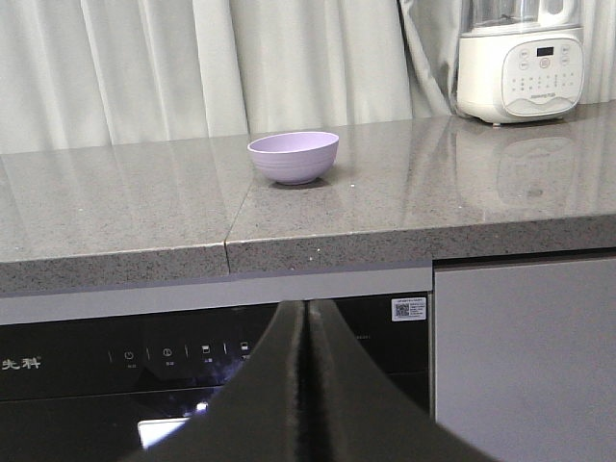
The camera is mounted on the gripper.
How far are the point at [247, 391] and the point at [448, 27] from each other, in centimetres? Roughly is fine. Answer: 113 cm
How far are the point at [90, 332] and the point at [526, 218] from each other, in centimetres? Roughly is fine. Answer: 51 cm
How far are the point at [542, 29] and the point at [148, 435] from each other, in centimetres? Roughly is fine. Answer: 90 cm
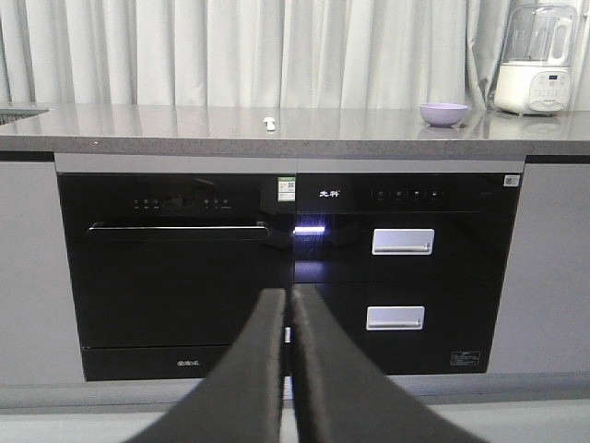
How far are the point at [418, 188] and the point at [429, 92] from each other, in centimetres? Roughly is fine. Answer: 70 cm
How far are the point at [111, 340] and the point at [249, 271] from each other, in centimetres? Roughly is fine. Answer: 43 cm
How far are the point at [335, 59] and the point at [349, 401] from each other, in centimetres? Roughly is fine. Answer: 170 cm
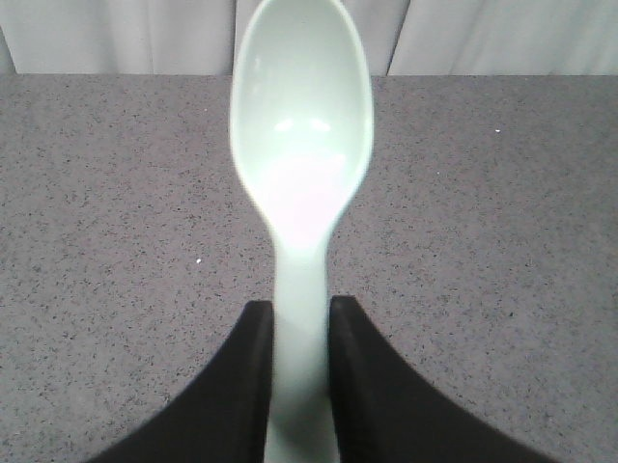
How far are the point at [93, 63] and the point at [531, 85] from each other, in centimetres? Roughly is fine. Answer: 63 cm
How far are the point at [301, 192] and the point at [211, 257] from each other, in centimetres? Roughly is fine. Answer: 35 cm
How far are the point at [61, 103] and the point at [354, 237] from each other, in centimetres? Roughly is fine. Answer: 39 cm
